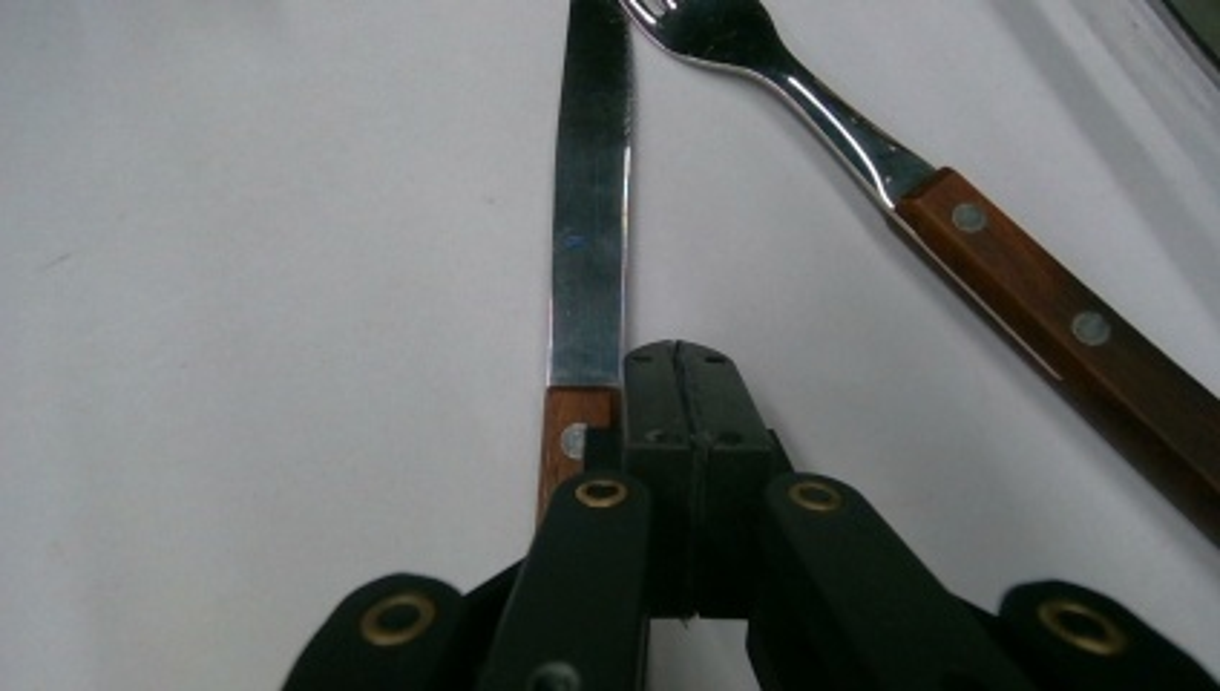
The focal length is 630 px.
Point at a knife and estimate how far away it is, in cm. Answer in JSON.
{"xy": [594, 102], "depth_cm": 12.4}
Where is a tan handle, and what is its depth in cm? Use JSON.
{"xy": [1155, 410], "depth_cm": 9.6}
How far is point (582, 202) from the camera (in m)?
0.119
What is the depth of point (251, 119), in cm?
12.8
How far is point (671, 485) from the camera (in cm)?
7.3
